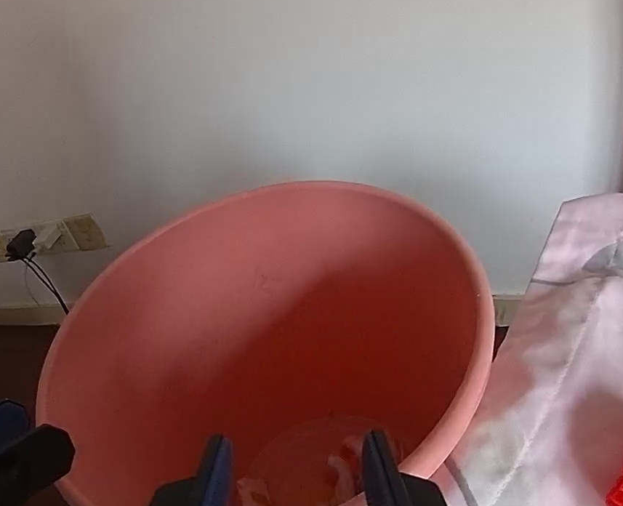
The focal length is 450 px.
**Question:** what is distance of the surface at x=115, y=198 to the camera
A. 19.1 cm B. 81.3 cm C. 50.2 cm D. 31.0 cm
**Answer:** B. 81.3 cm

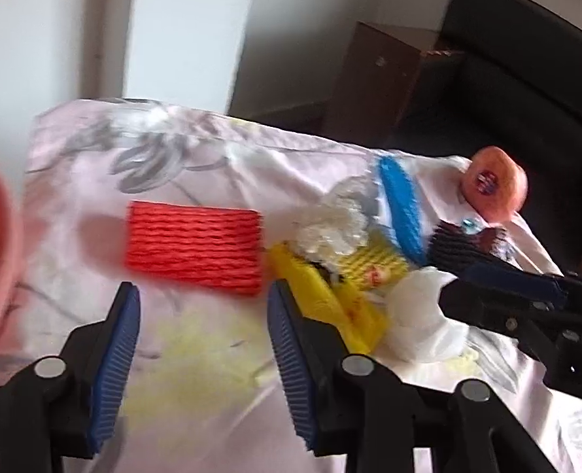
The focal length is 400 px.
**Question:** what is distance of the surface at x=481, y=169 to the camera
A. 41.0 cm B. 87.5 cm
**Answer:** A. 41.0 cm

